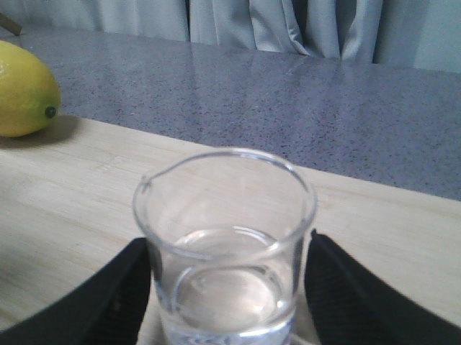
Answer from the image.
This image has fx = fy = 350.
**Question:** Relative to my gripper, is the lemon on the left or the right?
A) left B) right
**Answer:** A

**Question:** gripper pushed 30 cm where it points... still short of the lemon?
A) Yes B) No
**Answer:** B

